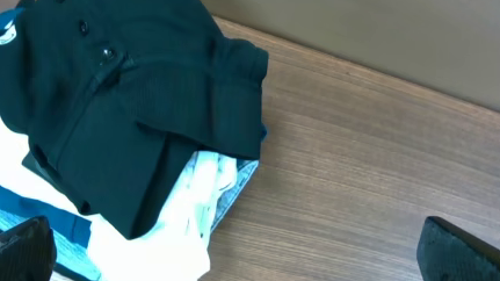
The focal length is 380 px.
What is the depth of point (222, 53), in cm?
31.1
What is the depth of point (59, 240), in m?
0.342
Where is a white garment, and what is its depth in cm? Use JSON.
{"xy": [154, 264], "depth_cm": 27.5}
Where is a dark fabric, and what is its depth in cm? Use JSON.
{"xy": [124, 84], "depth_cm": 26.4}
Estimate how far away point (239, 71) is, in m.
0.311
